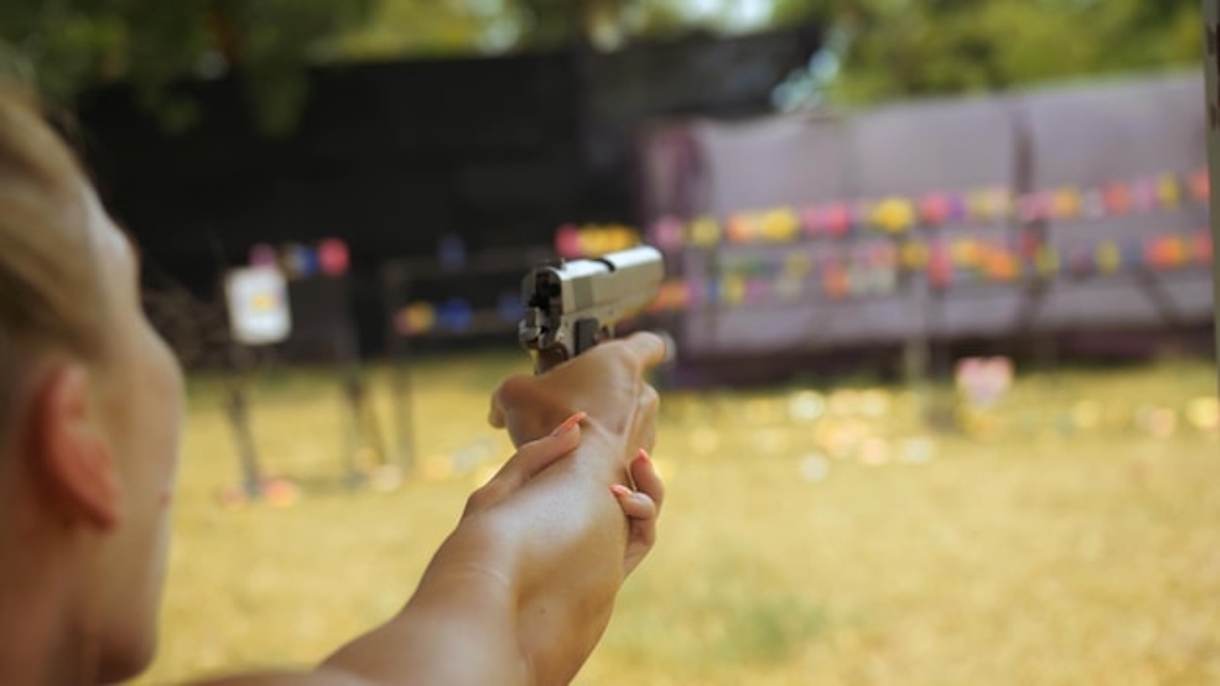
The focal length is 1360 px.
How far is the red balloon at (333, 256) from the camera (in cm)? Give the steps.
Edge pixels: (333, 236), (333, 276)
True size ≈ 22.9 cm
Size in pixels = 276 − 236 = 40 px
Depth = focal length × true size / size in pixels = 1360 × 22.9 / 40 = 778.6 cm
